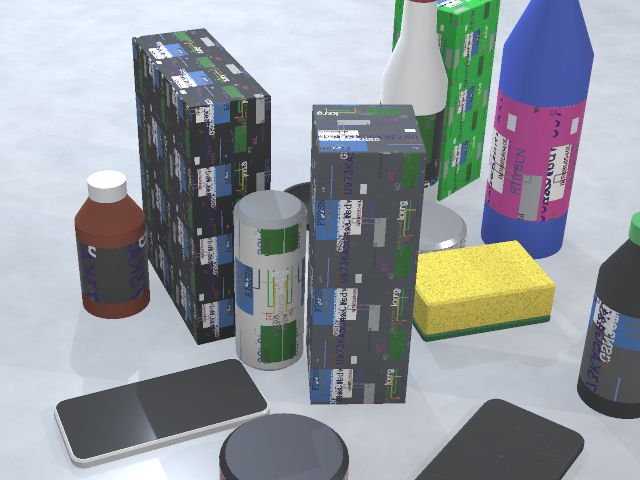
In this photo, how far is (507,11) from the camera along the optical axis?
1.56 m

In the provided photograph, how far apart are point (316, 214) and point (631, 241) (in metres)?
0.22

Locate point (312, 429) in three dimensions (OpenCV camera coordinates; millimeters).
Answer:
(-5, 127, 732)

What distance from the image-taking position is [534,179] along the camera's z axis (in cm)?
94.8

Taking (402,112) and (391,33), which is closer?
(402,112)

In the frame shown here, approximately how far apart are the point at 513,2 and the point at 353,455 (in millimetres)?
1005

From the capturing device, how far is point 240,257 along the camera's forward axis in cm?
79.5

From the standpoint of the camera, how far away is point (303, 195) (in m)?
1.06

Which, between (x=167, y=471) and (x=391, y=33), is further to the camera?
(x=391, y=33)

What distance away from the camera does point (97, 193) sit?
0.85 metres

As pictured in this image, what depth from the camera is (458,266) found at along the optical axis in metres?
0.91

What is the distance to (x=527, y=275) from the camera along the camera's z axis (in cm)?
89.8

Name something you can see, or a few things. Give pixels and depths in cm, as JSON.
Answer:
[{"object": "box", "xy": [363, 251], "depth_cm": 74.0}, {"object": "sponge", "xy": [479, 291], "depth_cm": 87.6}]

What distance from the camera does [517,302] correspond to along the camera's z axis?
0.89m

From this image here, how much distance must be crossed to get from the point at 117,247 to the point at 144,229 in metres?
0.03

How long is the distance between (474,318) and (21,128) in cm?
57.8

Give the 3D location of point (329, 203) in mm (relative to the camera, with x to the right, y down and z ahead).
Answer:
(6, -24, 719)

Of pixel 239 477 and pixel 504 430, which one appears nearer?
pixel 239 477
